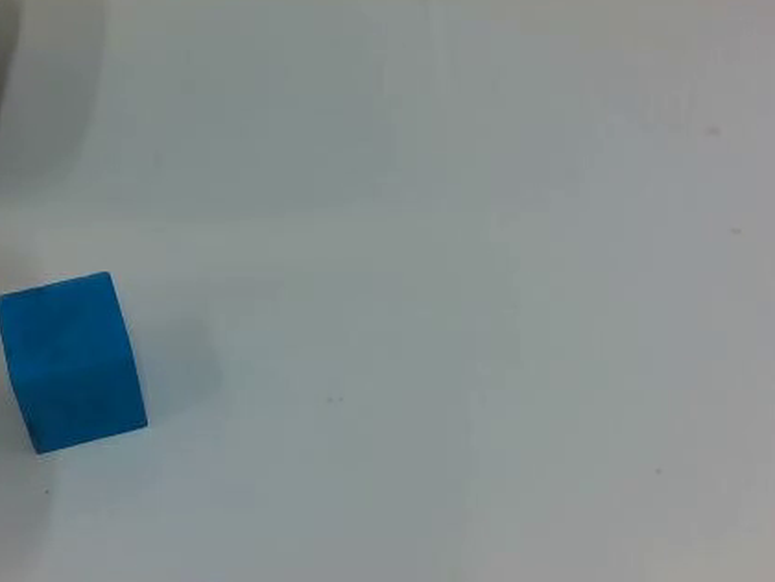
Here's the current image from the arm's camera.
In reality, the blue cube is 4.8cm wide.
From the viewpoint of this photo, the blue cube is 44.2cm away.
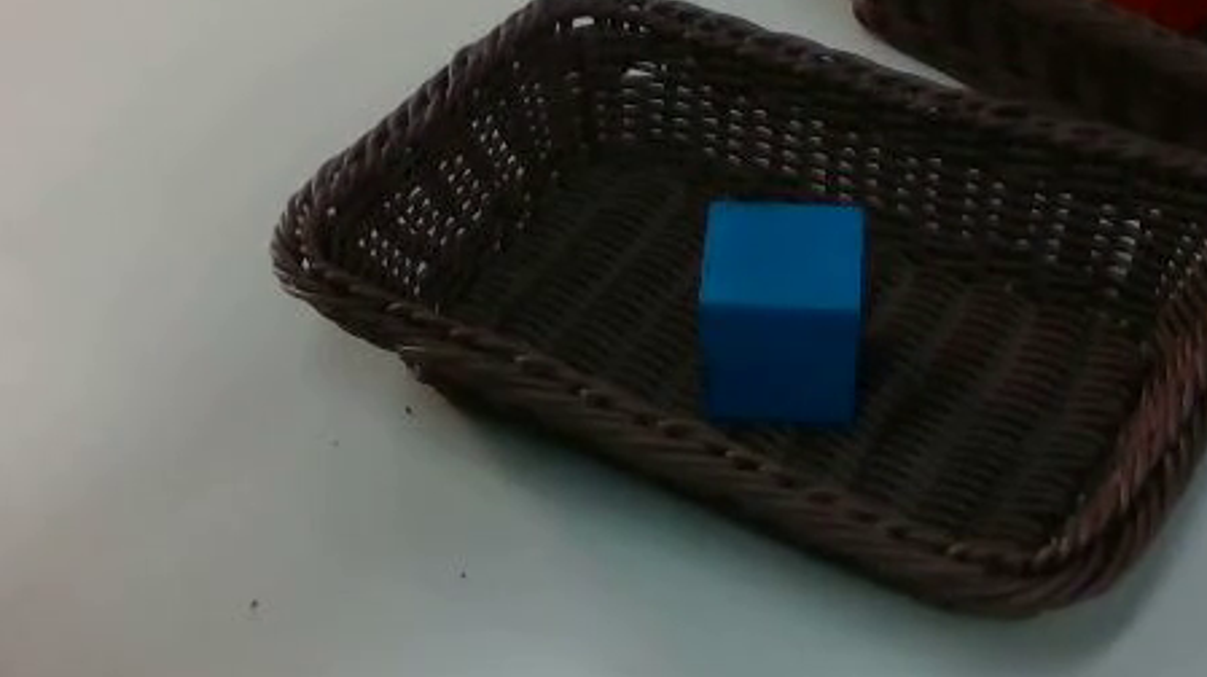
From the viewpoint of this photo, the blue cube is 49.1cm away.
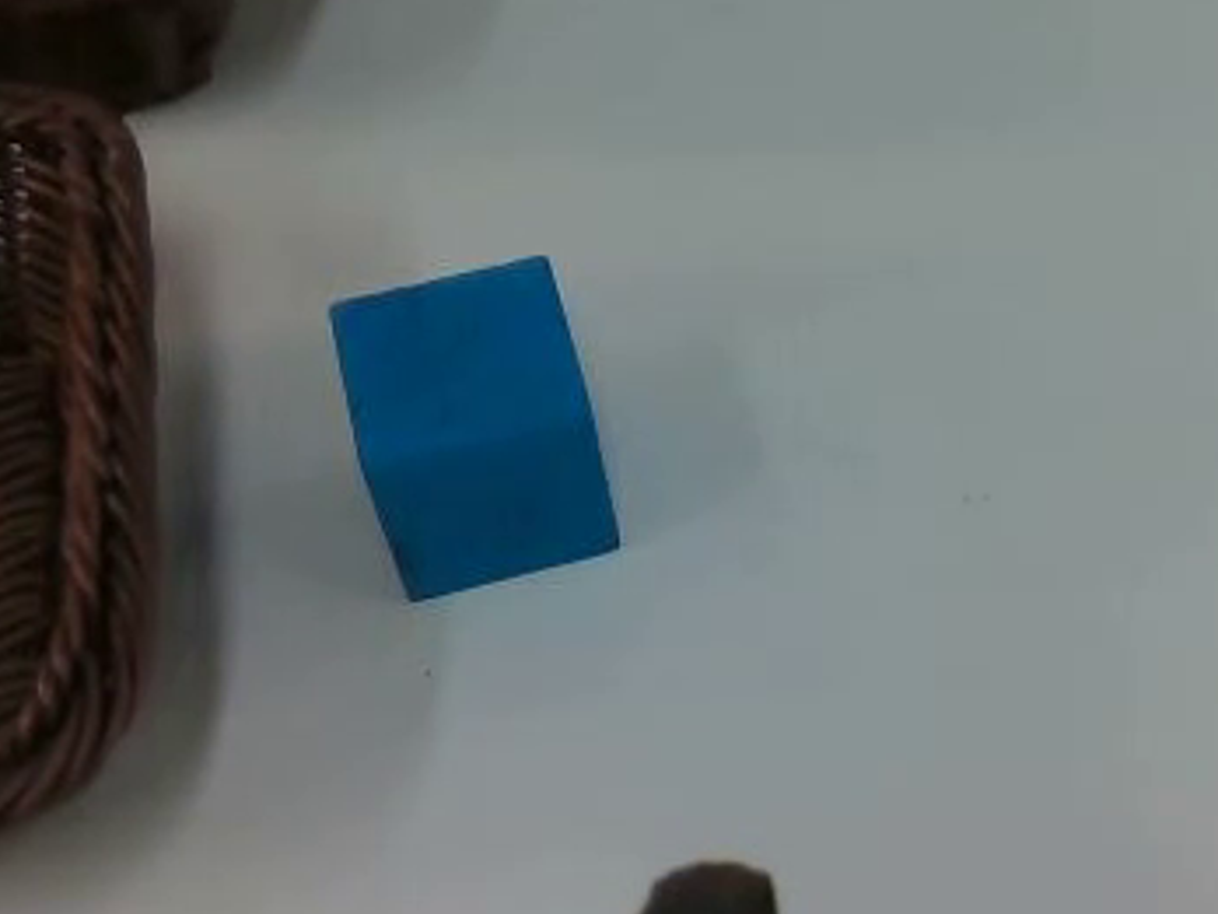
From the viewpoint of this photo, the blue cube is 44.2cm away.
